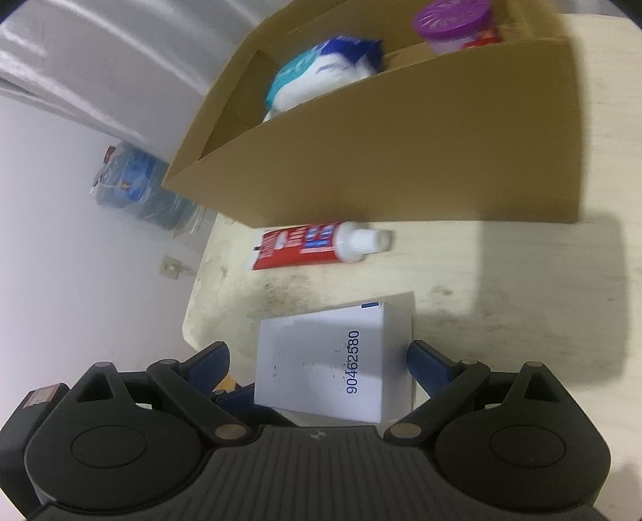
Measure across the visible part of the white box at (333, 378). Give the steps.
Actual size ≈ 4.9 cm
Edge pixels: (329, 309), (336, 419)
Size in the image = √((336 − 329)² + (419 − 309)²) = 110 px
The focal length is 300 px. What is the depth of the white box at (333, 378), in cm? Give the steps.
Distance from the camera = focal length × actual size / size in the image = 300 × 4.9 / 110 = 13.4 cm
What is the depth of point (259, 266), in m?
0.28
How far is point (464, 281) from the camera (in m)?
0.15
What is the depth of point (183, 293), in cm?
124.3
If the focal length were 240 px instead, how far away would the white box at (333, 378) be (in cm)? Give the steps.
Distance from the camera = focal length × actual size / size in the image = 240 × 4.9 / 110 = 10.7 cm
